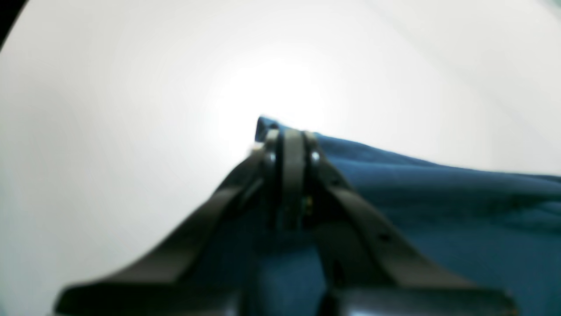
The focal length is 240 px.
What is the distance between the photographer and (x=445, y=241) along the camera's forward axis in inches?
7.74

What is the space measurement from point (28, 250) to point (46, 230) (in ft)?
0.049

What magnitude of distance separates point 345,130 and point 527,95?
23.2cm

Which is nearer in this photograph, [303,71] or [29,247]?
[29,247]

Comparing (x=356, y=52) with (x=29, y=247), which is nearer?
(x=29, y=247)

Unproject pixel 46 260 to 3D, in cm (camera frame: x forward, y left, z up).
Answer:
(15.2, 15.6, -6.5)

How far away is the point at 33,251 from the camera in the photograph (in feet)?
0.498

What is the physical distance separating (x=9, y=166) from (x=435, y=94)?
0.365 meters

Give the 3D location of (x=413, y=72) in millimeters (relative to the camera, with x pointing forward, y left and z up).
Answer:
(248, -134, 92)

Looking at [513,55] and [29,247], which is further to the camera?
[513,55]

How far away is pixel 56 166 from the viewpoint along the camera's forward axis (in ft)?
0.548

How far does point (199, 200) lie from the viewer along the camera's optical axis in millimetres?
177

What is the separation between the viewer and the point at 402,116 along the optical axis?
230mm

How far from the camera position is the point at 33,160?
0.542ft

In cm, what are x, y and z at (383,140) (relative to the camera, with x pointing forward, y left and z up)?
(21.9, -9.0, 1.8)

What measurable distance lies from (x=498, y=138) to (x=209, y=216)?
302mm

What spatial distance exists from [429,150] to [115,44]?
0.969 ft

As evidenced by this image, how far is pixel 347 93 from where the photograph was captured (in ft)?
0.741

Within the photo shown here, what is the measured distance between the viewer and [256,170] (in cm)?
9.4

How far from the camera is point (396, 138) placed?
0.728 ft

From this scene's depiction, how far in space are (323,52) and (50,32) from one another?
23.5 centimetres
